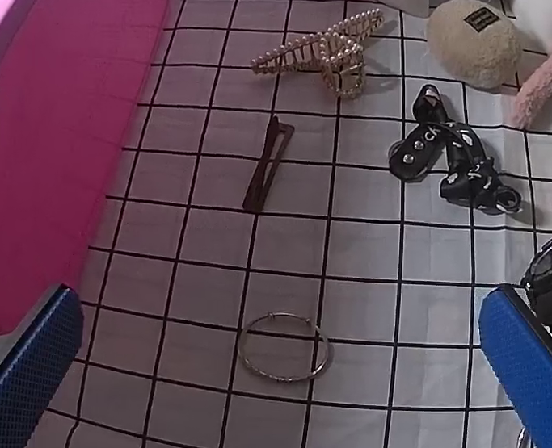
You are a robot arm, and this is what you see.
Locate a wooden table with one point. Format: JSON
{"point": null}
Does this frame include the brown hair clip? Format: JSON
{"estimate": true}
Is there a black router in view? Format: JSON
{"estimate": false}
